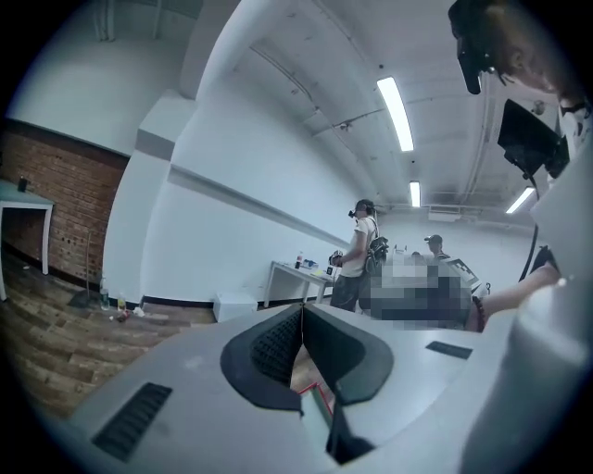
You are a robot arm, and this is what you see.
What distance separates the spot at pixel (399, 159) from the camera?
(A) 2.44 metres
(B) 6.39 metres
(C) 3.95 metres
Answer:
A
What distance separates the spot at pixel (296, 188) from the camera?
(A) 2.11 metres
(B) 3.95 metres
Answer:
A
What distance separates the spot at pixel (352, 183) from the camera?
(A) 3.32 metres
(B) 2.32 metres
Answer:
A
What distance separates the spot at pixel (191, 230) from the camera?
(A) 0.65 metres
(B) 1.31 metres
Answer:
B
